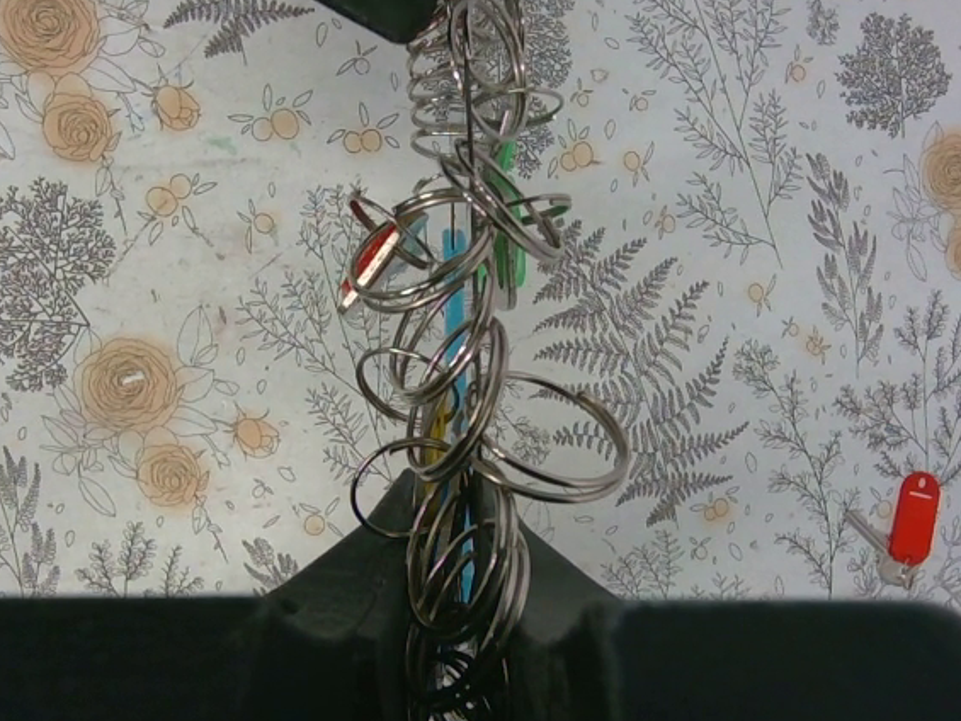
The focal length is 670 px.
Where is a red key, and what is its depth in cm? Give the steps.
Location: (917, 499)
Endpoints: (906, 564), (924, 472)
Size in the image = sqrt((924 - 906)**2 + (564 - 472)**2) = 94 px
Real size ~ 4.9 cm
Distance = focal length * real size / size in the image = 670 * 4.9 / 94 = 34.9 cm
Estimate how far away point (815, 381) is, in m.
0.332
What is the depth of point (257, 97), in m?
0.279
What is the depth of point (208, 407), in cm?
28.4
